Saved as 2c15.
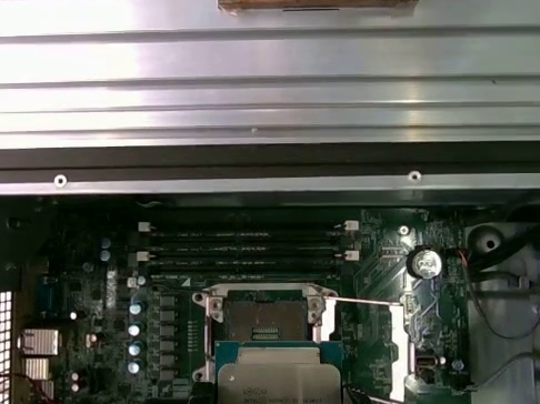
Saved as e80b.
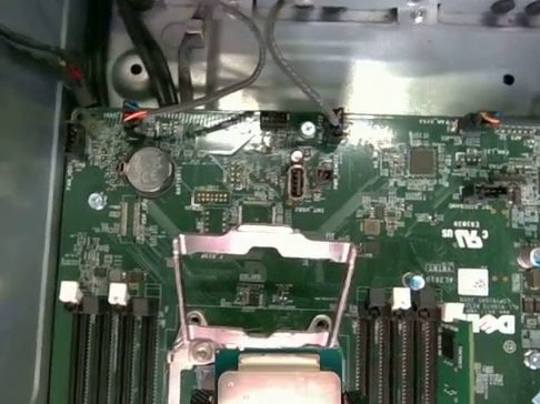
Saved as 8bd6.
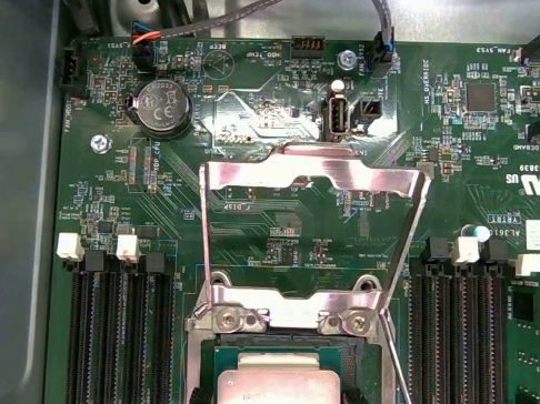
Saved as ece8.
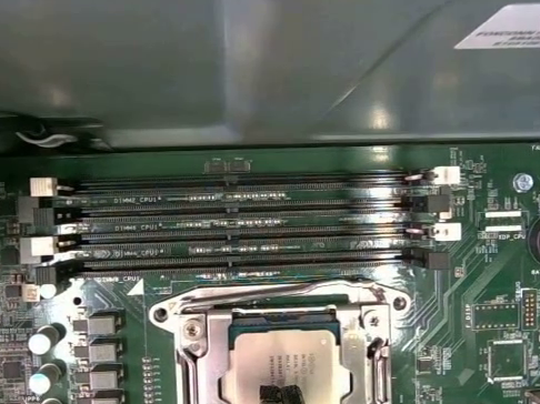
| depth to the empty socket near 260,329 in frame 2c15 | 12.1 inches. |
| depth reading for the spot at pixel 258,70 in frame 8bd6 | 6.9 inches. |
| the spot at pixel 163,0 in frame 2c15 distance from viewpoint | 14.1 inches. |
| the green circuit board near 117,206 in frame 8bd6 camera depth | 6.5 inches. |
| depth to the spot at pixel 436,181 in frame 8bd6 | 6.7 inches. |
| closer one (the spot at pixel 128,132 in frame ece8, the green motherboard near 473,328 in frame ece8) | The spot at pixel 128,132 in frame ece8. |
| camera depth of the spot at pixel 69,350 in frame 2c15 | 11.9 inches. |
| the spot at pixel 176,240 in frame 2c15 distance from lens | 12.4 inches. |
